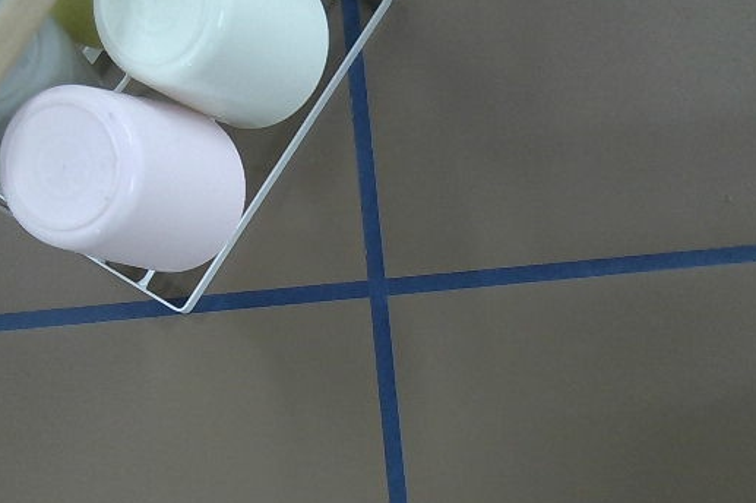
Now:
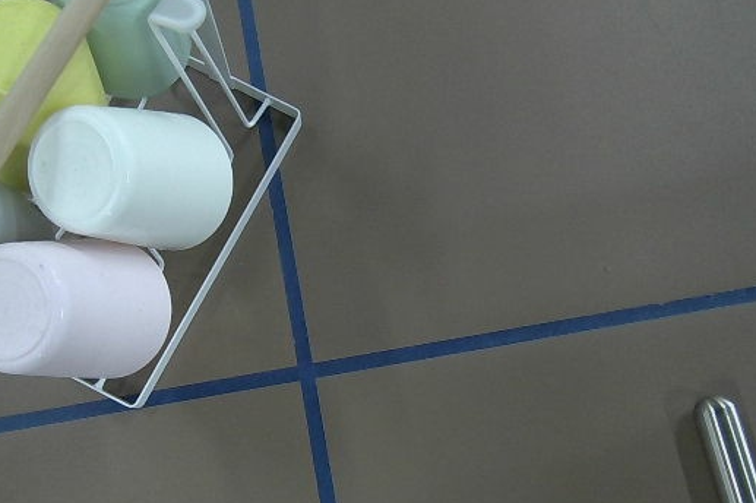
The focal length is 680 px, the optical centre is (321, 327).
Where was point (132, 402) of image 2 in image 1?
[180, 306]
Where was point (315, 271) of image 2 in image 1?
[395, 173]
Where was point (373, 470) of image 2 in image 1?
[445, 402]
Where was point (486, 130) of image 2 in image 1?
[605, 26]
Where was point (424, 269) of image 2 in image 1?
[521, 182]
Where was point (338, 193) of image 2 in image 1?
[429, 86]
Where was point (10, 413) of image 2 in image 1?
[40, 307]
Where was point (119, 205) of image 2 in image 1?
[206, 50]
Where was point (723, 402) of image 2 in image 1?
out of view
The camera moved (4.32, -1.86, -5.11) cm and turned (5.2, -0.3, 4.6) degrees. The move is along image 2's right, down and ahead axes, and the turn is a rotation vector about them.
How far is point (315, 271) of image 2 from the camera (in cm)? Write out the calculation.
Match in image 1: (395, 173)
Lens distortion: small
Without the rotation = (395, 173) rotated by (-5.2, 0.3, -4.6) degrees = (387, 231)
Disparity in x = 387 - 315 = 72 px
Pixels from centre = 387 - 321 = 66 px
Depth = (focal length * move right - pixels from centre * move ahead) / disparity = (680 * 4.32 - 66 * (-5.11)) / 72 = (2937.6 - (-337.26)) / 72 = 3274.86 / 72 = 45.5 cm
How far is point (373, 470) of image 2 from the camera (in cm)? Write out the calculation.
Match in image 1: (445, 402)
Lens distortion: small
Without the rotation = (445, 402) rotated by (-5.2, 0.3, -4.6) degrees = (459, 455)
Disparity in x = 459 - 373 = 86 px
Pixels from centre = 459 - 321 = 138 px
Depth = (focal length * move right - pixels from centre * move ahead) / disparity = (680 * 4.32 - 138 * (-5.11)) / 86 = (2937.6 - (-705.18)) / 86 = 3642.78 / 86 = 42.4 cm
